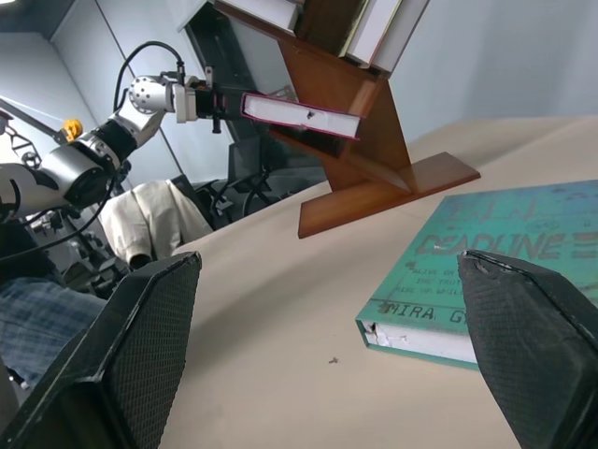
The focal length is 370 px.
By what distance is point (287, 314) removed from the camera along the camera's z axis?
41.5 centimetres

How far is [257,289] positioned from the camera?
0.497 metres

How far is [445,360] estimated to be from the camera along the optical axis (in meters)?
0.274

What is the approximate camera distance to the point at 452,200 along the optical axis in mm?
451

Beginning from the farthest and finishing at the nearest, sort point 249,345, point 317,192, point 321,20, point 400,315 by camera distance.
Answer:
point 317,192, point 321,20, point 249,345, point 400,315

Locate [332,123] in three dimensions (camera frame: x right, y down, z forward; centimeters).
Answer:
(4.4, -12.7, 46.5)

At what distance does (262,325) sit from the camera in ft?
1.354

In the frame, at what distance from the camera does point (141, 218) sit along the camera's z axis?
4.821 ft

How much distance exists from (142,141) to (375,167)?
0.360 meters

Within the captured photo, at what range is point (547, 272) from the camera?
0.075m

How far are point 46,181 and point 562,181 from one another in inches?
24.99

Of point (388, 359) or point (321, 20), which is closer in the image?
point (388, 359)

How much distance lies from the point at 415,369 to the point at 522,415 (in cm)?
22.7

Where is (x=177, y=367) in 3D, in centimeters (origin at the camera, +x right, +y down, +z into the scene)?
(-2.6, 3.1, 8.0)

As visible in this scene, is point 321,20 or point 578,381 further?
point 321,20

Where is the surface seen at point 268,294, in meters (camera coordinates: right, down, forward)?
(-0.036, 0.089, 0.471)

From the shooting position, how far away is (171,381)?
7.6cm

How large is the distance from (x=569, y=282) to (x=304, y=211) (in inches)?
24.90

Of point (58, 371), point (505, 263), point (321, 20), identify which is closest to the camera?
point (58, 371)

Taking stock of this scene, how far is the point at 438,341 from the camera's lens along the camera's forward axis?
270mm

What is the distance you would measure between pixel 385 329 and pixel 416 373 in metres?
0.040

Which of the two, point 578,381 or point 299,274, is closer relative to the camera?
point 578,381

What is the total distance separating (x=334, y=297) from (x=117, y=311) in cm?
35.8
